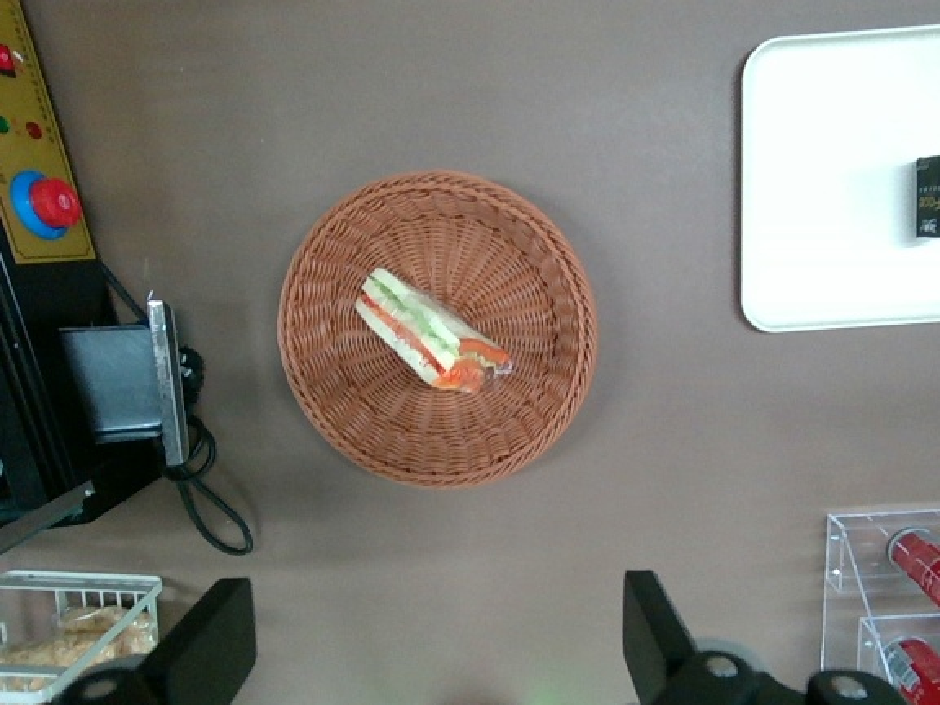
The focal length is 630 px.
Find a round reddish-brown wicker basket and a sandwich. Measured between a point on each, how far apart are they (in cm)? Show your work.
Round reddish-brown wicker basket: pixel (325, 381), depth ≈ 61.3 cm
Sandwich: pixel (428, 330), depth ≈ 52.4 cm
Offset in the image plane ≈ 12.2 cm
Depth offset = 61.3 - 52.4 = 8.9 cm
Straight-line distance = √(offset in the image plane² + depth offset²) = √(12.2² + 8.9²) = 15.1 cm
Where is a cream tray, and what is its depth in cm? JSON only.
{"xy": [818, 217], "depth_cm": 59.6}
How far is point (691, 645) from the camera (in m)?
0.117
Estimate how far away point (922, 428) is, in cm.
63.9
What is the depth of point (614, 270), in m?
0.612
